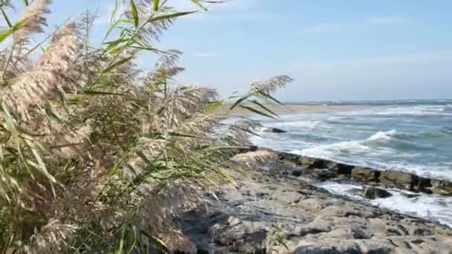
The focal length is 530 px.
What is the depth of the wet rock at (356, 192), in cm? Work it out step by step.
Endpoints: (347, 190), (363, 193)
Actual size: about 35.0 cm
Size in the image = sqrt((363 - 347)^2 + (193 - 190)^2) = 16 px
Distance = focal length * actual size / size in the image = 530 * 35.0 / 16 = 1159.4 cm
